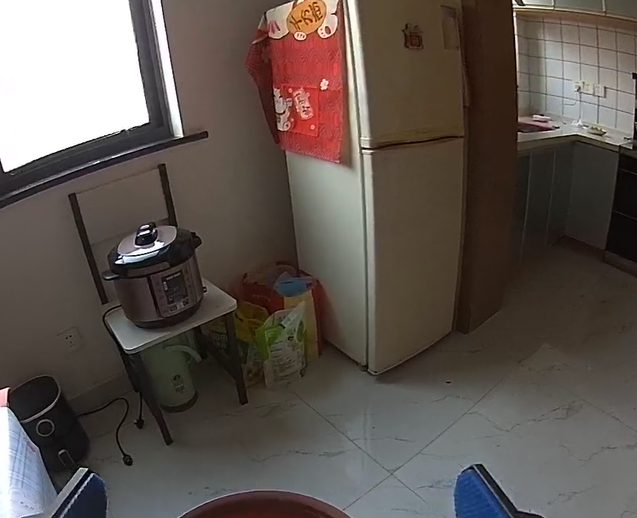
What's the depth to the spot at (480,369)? approx. 1.61 m
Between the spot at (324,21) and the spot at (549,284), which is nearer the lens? the spot at (324,21)
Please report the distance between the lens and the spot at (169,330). approx. 1.22 m
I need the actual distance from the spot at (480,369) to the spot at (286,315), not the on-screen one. approx. 0.80 m
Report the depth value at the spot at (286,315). approx. 1.55 m
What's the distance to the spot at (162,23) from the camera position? approx. 1.32 m
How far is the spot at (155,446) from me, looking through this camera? approx. 1.33 m
